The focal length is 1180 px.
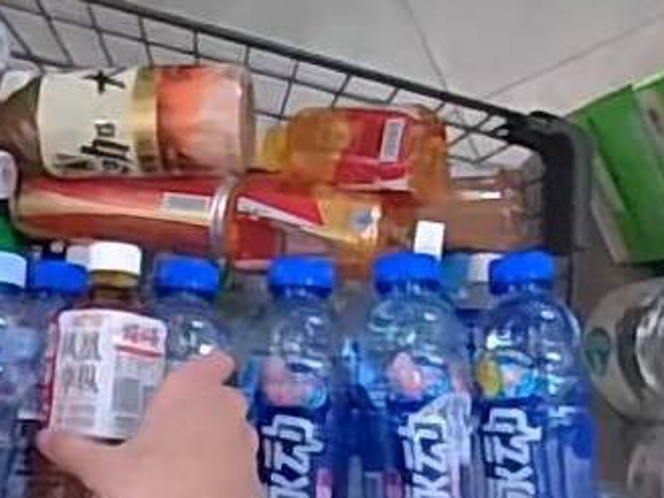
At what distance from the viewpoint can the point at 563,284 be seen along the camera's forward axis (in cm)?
79.6

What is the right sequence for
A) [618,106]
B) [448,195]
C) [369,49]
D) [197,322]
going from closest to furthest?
[197,322], [448,195], [618,106], [369,49]

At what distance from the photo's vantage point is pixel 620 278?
1682 millimetres

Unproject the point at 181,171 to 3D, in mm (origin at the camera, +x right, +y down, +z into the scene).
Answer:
(-97, -50, 755)

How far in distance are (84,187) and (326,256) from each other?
170mm

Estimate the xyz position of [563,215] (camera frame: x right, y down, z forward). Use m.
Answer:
(0.154, -0.022, 0.809)

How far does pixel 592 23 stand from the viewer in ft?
5.749

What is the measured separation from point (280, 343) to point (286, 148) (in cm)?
14.6

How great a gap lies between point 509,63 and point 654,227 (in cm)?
33.9

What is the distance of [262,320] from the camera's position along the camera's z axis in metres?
0.734

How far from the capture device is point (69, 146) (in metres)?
0.729

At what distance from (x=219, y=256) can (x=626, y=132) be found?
84.0cm

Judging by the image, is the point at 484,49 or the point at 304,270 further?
the point at 484,49

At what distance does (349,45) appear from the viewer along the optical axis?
5.404ft

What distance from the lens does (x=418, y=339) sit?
2.360 ft

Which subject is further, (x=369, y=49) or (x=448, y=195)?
(x=369, y=49)

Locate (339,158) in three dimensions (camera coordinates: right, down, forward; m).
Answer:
(0.004, -0.059, 0.784)

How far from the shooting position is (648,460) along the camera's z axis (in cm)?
149.1

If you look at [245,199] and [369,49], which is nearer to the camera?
[245,199]

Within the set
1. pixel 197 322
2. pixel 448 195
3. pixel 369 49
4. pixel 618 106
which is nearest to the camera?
pixel 197 322

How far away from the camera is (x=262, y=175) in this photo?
80.6cm

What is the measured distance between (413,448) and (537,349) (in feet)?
0.358

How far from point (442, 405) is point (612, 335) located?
0.778 meters
